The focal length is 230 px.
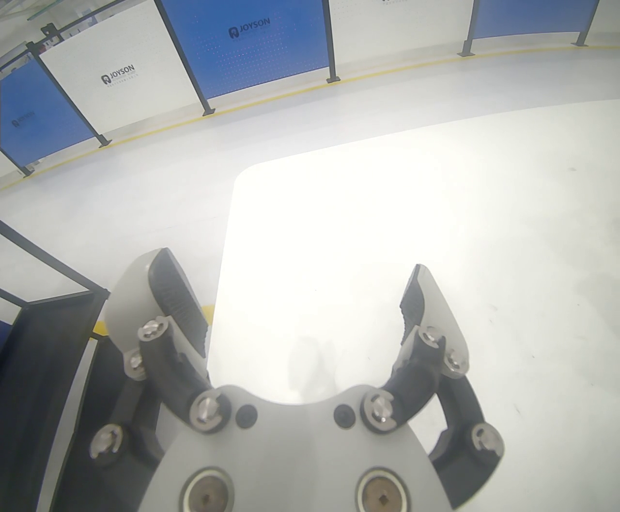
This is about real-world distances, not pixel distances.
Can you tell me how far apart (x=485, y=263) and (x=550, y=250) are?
0.256 feet

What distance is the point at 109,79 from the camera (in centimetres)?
232.2

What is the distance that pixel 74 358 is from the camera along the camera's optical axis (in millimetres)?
609

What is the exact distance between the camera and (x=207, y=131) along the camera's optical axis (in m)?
2.44

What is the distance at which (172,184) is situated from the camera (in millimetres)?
1981

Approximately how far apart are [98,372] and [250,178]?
0.84 metres

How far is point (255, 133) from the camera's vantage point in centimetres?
217.7

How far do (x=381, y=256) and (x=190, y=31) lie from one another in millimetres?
3008

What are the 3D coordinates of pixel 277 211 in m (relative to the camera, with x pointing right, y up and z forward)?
(-0.038, 0.071, 0.369)

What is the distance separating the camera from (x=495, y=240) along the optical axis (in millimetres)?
266

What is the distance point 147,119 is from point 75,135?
41.13 inches

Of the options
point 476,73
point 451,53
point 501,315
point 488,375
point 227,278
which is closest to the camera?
point 488,375

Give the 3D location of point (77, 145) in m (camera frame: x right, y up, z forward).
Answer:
(-3.007, 1.481, 2.903)

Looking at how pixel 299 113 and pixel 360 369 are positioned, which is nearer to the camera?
pixel 360 369

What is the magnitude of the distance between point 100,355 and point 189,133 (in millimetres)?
2503

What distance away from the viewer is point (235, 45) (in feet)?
7.18

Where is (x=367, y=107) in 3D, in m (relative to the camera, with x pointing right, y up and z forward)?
(0.595, 1.324, 2.027)

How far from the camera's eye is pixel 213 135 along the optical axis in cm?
233.8

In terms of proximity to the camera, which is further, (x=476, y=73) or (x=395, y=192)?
(x=476, y=73)

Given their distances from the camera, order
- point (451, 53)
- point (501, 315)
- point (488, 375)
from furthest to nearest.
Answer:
point (451, 53)
point (501, 315)
point (488, 375)

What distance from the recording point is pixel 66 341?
0.64m

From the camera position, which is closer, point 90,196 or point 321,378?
point 321,378

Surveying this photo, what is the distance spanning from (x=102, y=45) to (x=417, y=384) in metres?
3.54
